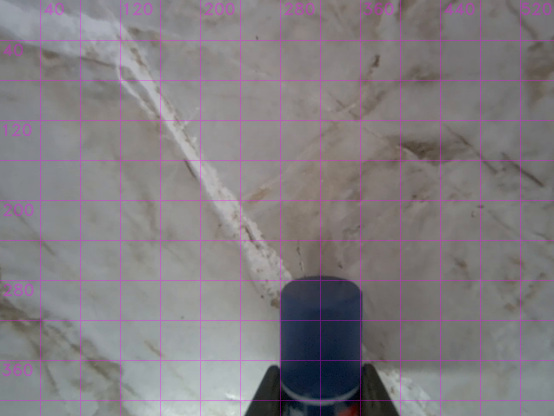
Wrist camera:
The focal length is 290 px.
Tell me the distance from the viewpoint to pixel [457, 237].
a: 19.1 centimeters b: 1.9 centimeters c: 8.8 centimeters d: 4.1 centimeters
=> c
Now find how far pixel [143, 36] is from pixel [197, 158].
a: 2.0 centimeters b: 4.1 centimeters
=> b
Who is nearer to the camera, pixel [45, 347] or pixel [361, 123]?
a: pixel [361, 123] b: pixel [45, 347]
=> a
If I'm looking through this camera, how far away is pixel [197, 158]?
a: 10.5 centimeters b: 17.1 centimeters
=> a
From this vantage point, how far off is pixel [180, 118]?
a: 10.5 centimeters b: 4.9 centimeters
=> a
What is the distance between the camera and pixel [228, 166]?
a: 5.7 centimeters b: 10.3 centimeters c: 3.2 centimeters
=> b
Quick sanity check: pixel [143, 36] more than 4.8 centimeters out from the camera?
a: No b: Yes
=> b
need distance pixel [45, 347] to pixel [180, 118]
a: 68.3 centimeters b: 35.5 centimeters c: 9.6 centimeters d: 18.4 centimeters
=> c
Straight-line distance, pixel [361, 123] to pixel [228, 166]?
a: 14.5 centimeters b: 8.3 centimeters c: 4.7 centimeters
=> c
